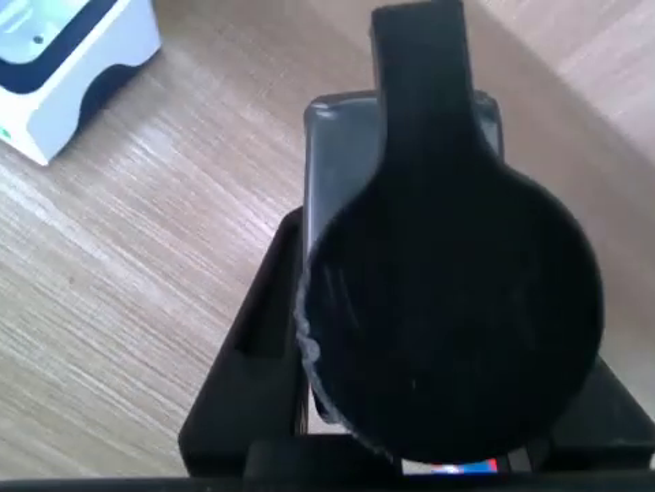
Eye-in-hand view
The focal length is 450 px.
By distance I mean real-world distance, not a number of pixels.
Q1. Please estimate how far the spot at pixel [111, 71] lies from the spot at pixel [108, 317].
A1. 153 mm

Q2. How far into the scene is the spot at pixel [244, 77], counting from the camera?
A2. 328 mm

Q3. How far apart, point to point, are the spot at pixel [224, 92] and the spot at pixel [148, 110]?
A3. 54 mm

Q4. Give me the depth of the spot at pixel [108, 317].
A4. 274 mm

